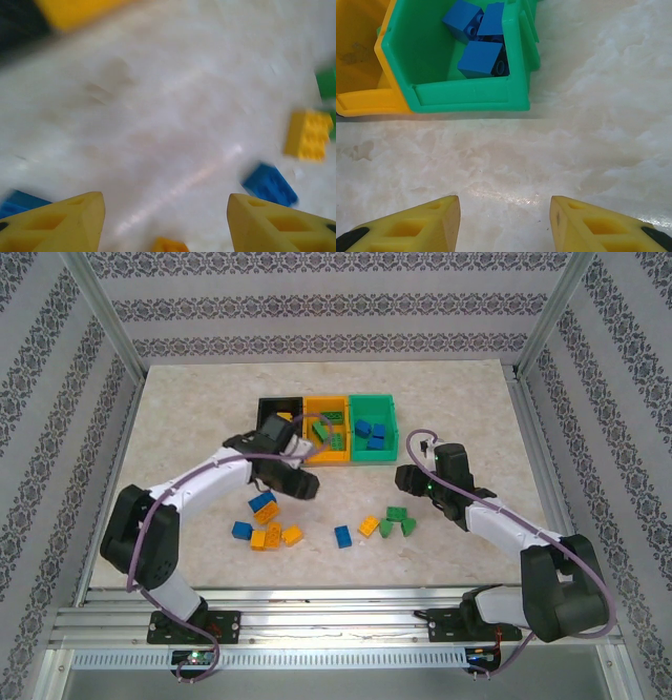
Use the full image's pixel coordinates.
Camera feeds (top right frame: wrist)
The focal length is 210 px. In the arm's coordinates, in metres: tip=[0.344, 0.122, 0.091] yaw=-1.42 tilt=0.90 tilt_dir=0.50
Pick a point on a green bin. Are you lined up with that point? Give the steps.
Green bin: at (464, 96)
Spot straight below the gripper: (544, 207)
Offset right in the image ≈ -0.053 m
Offset up in the image ≈ 0.088 m
Image right, in the arm's axes = (cos(yaw), sin(yaw)) = (cos(-1.42), sin(-1.42)) = (0.150, -0.989)
Image up, in the arm's axes = (-sin(yaw), cos(yaw)) = (0.989, 0.150)
Move = offset right * image right + offset up * image up = -0.053 * (0.150, -0.989) + 0.088 * (0.989, 0.150) = (0.079, 0.066) m
Goal = tip + move = (0.344, 0.122) + (0.079, 0.066) = (0.423, 0.188) m
Length of the move = sqrt(0.079^2 + 0.066^2) = 0.103 m
Lined up (within 0.02 m)? 0.103 >= 0.02, so no
